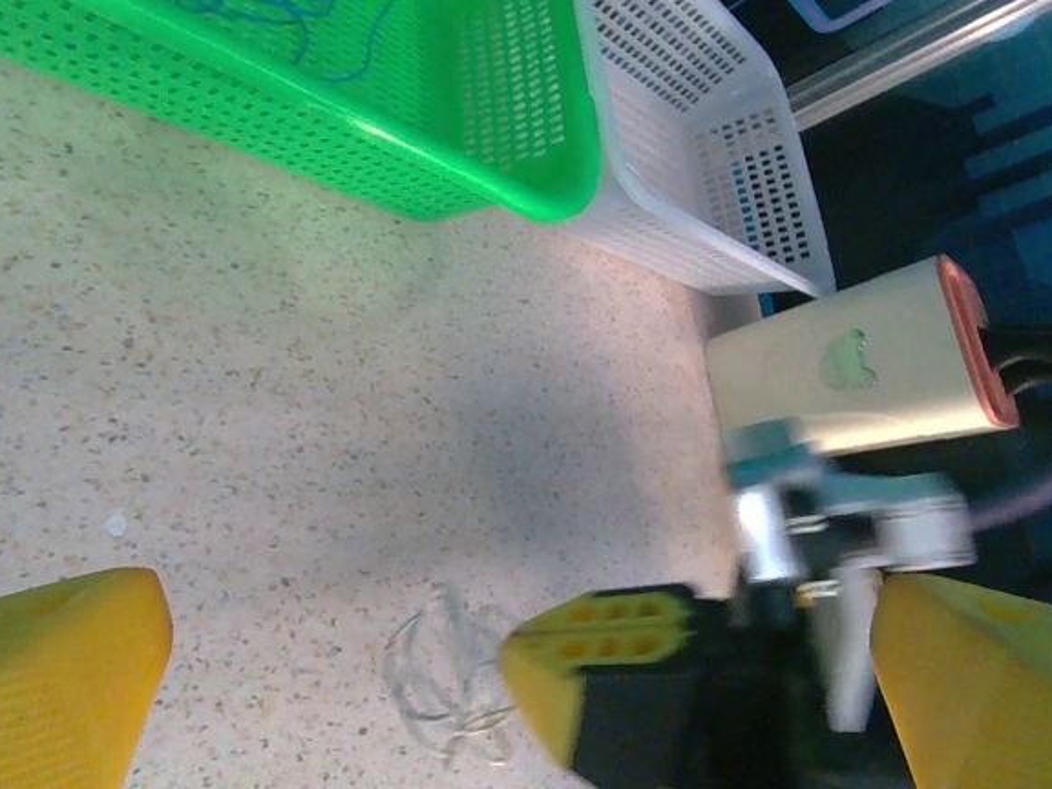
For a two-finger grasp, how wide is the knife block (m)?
About 0.123 metres.

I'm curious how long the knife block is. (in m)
About 0.204 metres.

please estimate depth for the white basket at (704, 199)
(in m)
The camera is 0.715 metres from the white basket at (704, 199).

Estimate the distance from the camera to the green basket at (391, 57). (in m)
Roughly 0.439 metres from the viewpoint.

